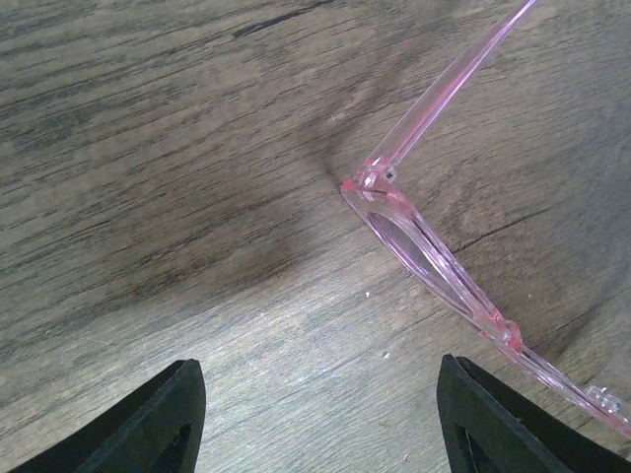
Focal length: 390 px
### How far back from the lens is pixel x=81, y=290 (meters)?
0.121 meters or so.

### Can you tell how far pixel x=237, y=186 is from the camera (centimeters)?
Maybe 13.0 centimeters.

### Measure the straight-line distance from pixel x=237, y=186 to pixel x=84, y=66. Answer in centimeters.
Somewhere around 5.6 centimeters.

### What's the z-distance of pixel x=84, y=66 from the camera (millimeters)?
I'd say 113 millimeters.

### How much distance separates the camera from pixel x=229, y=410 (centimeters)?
It's 14.0 centimeters away.

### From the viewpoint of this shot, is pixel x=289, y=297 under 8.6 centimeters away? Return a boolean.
False

